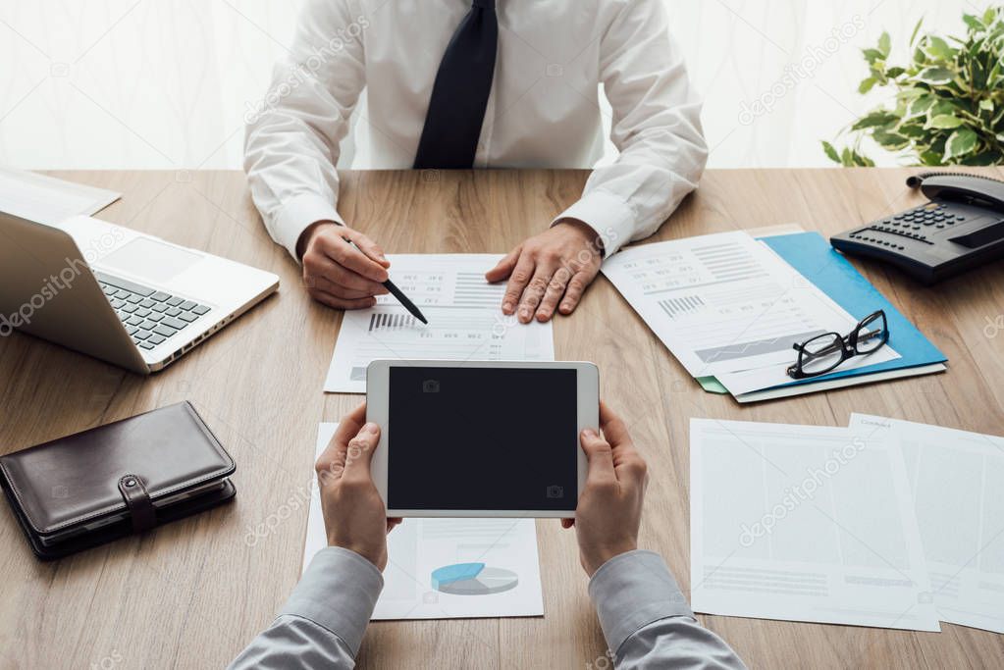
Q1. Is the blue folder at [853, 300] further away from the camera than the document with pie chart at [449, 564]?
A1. yes

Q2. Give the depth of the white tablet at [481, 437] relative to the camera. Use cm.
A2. 108.1 cm, roughly.

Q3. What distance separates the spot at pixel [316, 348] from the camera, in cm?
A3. It's roughly 131.9 cm from the lens.

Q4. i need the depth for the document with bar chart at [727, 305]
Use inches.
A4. Close to 54.3 in.

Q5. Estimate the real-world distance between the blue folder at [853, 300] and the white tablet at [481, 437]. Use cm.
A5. Roughly 52.0 cm.

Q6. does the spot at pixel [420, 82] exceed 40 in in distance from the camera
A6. yes

